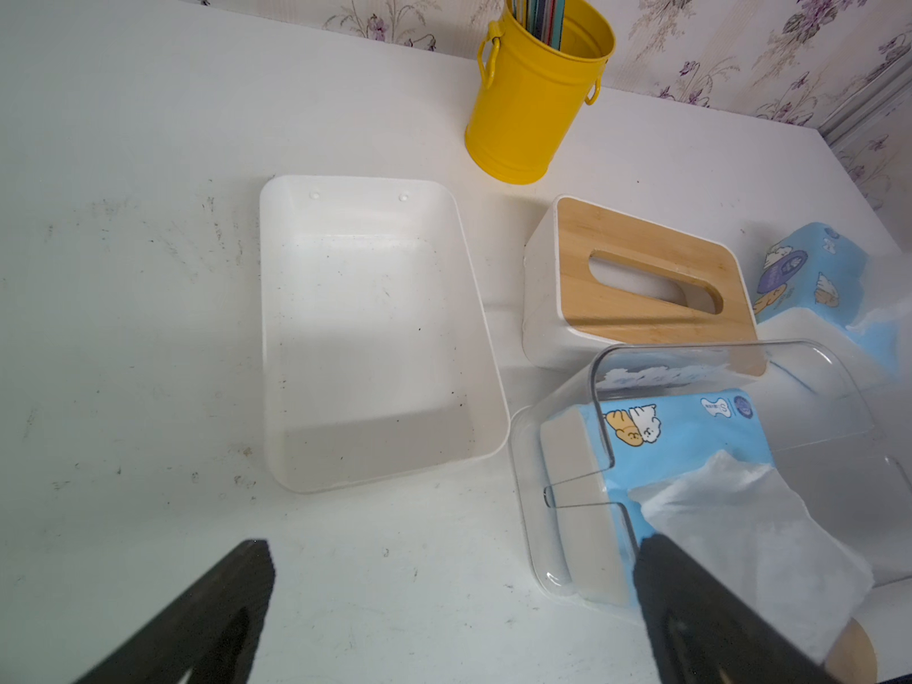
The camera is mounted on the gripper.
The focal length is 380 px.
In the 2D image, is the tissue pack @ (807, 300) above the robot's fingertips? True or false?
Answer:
True
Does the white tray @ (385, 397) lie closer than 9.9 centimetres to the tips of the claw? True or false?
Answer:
False
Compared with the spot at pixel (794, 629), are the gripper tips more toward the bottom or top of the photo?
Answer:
Top
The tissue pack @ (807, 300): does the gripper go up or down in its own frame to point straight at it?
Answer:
Down
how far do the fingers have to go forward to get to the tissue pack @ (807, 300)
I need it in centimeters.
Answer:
24.7 centimetres
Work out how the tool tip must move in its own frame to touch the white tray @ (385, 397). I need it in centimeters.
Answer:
Left by 4.8 centimetres, then down by 6.2 centimetres, then forward by 15.1 centimetres
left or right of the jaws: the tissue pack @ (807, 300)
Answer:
Right
